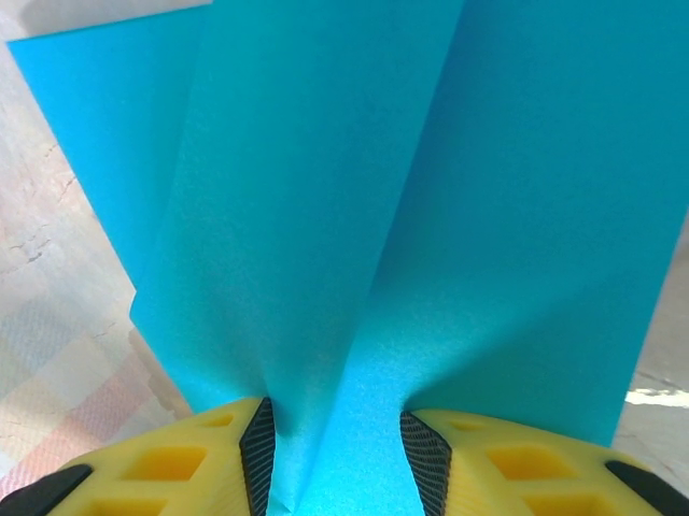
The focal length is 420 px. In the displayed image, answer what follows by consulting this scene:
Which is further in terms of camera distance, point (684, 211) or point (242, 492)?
point (242, 492)

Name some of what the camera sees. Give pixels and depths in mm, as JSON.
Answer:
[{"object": "paper plane", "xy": [377, 194], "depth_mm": 61}, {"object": "desk", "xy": [54, 302], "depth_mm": 121}]

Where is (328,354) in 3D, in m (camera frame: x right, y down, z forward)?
(-0.002, 0.018, 0.081)

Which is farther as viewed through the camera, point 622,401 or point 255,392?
point 255,392

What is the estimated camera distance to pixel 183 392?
11.0cm

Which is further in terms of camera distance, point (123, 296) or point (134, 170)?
point (123, 296)

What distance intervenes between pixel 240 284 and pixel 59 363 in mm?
107

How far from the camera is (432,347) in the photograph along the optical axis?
7.2 cm

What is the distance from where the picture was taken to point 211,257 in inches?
3.10

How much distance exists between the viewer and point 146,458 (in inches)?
2.66

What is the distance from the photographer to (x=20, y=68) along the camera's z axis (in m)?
0.074

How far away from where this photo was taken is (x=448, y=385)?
76 mm

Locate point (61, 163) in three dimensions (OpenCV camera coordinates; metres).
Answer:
(-0.057, -0.020, 0.085)

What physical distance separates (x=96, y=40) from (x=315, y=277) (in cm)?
5.1

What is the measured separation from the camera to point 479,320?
0.216 feet

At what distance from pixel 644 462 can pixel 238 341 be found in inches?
3.10

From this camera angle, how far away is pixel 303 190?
0.064 meters

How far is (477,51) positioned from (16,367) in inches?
7.63
